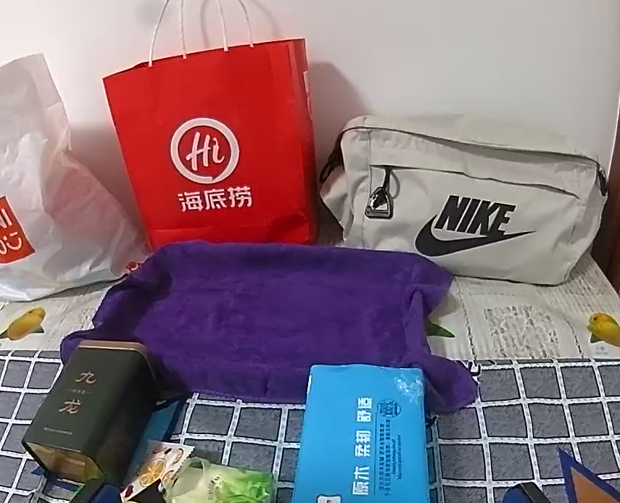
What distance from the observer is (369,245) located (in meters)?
0.537

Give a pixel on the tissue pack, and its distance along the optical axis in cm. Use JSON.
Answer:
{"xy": [364, 471], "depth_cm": 25.0}

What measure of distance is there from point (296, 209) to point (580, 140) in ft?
1.515

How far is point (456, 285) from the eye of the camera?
512mm

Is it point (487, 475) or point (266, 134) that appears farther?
point (266, 134)

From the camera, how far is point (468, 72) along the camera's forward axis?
1.892ft

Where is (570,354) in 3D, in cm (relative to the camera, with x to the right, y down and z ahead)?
(27.4, 9.4, 40.3)

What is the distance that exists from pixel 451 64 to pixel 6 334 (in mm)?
713

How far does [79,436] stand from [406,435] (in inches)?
9.50

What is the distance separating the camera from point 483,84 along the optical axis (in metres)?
0.583

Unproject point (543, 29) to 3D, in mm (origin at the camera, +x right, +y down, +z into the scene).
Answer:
(327, -345, 531)

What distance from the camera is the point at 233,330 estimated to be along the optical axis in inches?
18.12

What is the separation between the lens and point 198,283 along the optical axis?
0.547m

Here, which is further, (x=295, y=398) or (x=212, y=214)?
(x=212, y=214)

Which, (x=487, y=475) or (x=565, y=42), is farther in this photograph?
(x=565, y=42)

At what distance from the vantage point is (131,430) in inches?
13.07

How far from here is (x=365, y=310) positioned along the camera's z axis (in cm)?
47.2

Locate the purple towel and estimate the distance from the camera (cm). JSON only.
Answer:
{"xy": [273, 312], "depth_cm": 48.5}

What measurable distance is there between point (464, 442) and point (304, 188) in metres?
0.347
